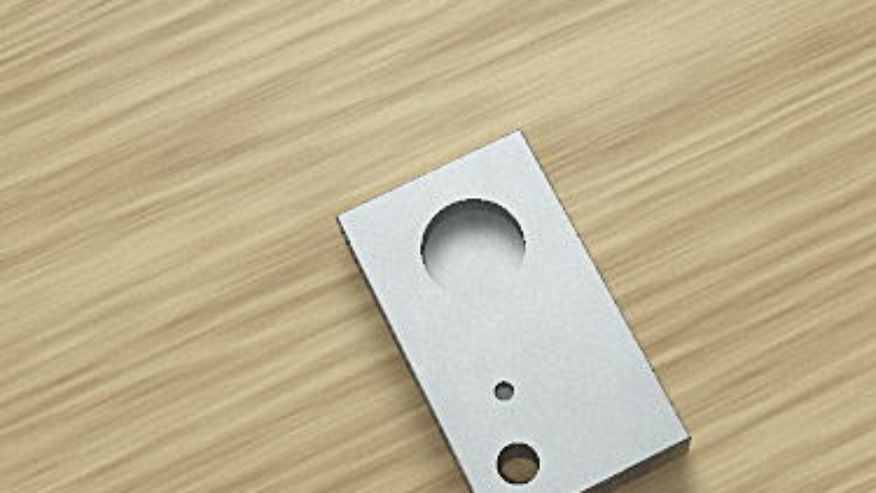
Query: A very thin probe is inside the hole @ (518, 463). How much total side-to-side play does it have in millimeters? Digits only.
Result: 10
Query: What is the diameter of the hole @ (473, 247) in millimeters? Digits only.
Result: 25
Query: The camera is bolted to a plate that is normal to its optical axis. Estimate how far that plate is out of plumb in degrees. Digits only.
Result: 70
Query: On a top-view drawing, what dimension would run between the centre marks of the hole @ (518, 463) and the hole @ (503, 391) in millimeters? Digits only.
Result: 17
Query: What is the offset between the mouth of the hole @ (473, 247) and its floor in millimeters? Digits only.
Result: 7
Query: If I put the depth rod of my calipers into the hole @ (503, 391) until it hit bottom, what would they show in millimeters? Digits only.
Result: 5
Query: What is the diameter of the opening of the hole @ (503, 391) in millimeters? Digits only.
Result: 5
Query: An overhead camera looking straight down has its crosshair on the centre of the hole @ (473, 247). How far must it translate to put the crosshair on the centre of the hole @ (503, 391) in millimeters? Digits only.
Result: 36
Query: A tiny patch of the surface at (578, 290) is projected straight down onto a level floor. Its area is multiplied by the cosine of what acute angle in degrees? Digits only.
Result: 0
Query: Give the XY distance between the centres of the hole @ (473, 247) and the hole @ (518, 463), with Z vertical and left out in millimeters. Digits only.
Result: 53
